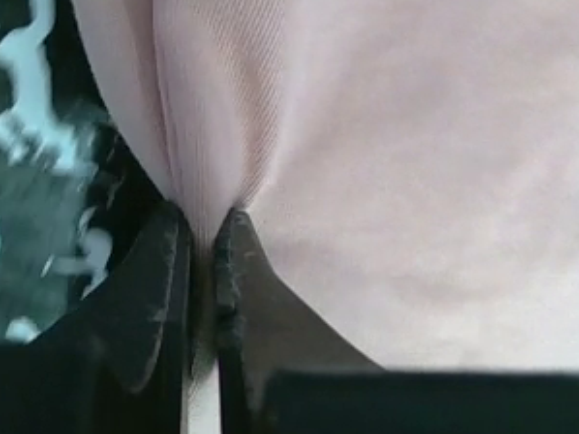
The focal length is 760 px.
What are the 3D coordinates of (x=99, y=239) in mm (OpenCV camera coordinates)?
(-45, 5, 178)

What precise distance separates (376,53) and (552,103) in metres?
0.05

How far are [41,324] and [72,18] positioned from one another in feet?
0.26

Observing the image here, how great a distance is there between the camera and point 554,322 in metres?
0.21

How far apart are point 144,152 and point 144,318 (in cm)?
6.1

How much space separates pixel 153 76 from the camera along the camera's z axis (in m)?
0.14

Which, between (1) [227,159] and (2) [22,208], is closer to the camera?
(1) [227,159]

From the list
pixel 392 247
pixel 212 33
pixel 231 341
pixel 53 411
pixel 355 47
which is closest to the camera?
pixel 53 411

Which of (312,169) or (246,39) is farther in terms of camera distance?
(312,169)

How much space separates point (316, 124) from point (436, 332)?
0.07 metres

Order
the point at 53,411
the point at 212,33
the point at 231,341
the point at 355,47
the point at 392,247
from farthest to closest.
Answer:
the point at 392,247 → the point at 355,47 → the point at 212,33 → the point at 231,341 → the point at 53,411

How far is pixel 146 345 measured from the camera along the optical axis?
0.263 ft

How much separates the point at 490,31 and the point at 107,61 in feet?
0.28

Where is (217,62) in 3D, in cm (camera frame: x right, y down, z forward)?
(-1.3, -2.7, 13.2)

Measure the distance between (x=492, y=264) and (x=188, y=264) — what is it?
10.9cm

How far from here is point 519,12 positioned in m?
0.17

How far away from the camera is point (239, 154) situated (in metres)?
0.14

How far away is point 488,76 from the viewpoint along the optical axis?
17.3 centimetres

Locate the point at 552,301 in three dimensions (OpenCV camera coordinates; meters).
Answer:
(0.069, 0.022, 0.209)

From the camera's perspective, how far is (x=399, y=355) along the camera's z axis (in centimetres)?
19.9

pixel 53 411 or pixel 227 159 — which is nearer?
pixel 53 411

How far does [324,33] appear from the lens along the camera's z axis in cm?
15.1

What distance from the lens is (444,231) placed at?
0.19m
